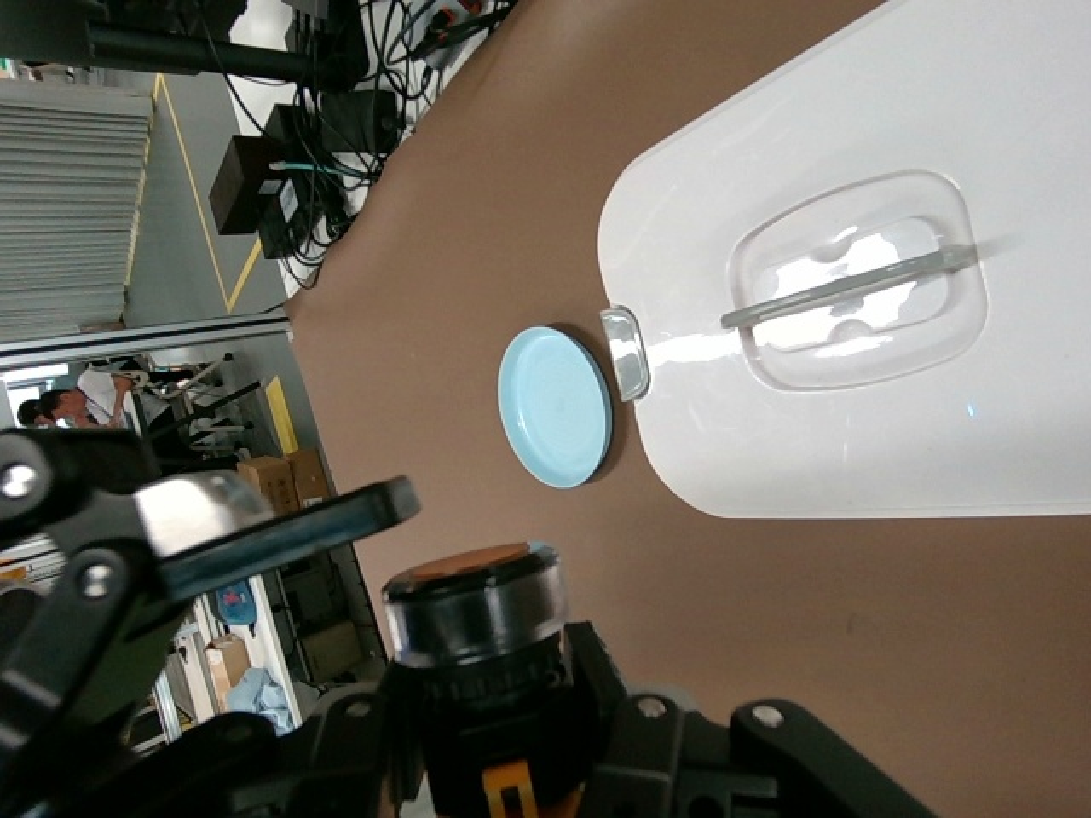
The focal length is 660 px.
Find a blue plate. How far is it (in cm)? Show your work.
Position in the image: (554, 399)
Endpoints: (543, 327), (566, 486)
Size in pixels = √((566 - 543)² + (486 - 327)²) = 161 px
True size ≈ 17.9 cm
Distance from the camera = focal length × true size / size in pixels = 660 × 17.9 / 161 = 73.4 cm
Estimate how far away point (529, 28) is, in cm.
67.1
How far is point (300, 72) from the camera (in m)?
0.962
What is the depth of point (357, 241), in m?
1.052
